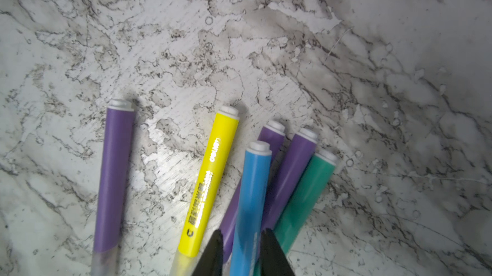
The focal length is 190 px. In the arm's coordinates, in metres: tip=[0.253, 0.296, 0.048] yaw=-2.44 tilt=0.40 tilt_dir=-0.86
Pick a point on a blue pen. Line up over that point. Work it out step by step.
Blue pen: at (259, 153)
Going straight down, the gripper lands at: (245, 228)
Error right in the picture ≈ 0.008 m
Error up in the picture ≈ 0.040 m
Picture right, in the arm's axes = (cos(yaw), sin(yaw)) = (cos(-2.44), sin(-2.44)) = (-0.764, -0.645)
Picture up, in the arm's axes = (-sin(yaw), cos(yaw)) = (0.645, -0.764)
Move = error right × picture right + error up × picture up = 0.008 × (-0.764, -0.645) + 0.040 × (0.645, -0.764) = (0.020, -0.036) m
New position = tip + move = (0.253, 0.296) + (0.020, -0.036) = (0.273, 0.260) m
Distance to move = √(0.020² + (-0.036)²) = 0.041 m
Lined up before the move (within 0.02 m)? 0.041 ≥ 0.02, so no
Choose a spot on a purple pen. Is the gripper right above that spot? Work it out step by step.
Purple pen: at (120, 113)
Going straight down, the gripper lands at: (245, 228)
Error right in the picture ≈ -0.081 m
Error up in the picture ≈ 0.061 m
Picture right, in the arm's axes = (cos(yaw), sin(yaw)) = (cos(-2.44), sin(-2.44)) = (-0.764, -0.645)
Picture up, in the arm's axes = (-sin(yaw), cos(yaw)) = (0.645, -0.764)
Move = error right × picture right + error up × picture up = -0.081 × (-0.764, -0.645) + 0.061 × (0.645, -0.764) = (0.101, 0.006) m
New position = tip + move = (0.253, 0.296) + (0.101, 0.006) = (0.354, 0.302) m
Distance to move = √(0.101² + 0.006²) = 0.101 m
Lined up (within 0.02 m)? 0.101 ≥ 0.02, so no
